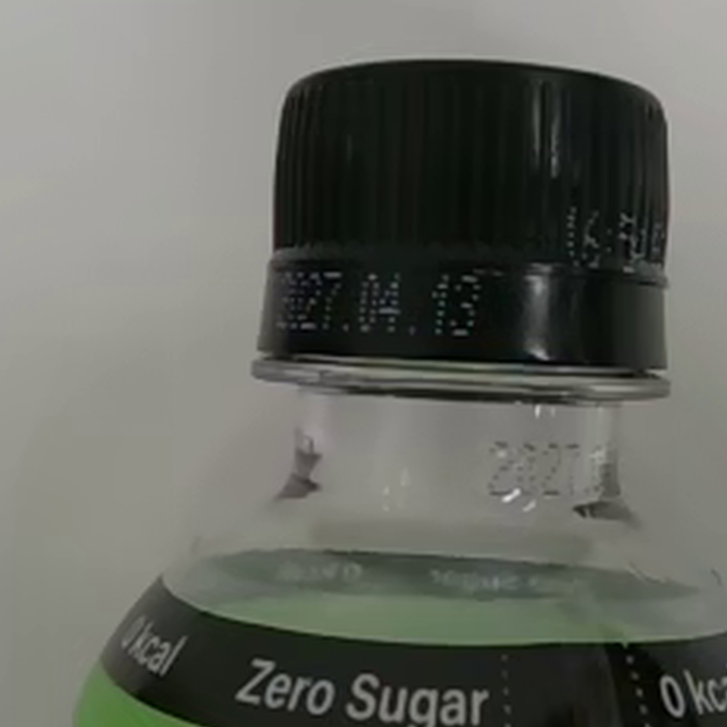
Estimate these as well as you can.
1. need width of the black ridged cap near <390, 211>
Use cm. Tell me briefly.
The real width of the black ridged cap near <390, 211> is roughly 2.3 cm.
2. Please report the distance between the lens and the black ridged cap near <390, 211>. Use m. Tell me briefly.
In this image, the depth of the black ridged cap near <390, 211> is roughly 0.097 m.
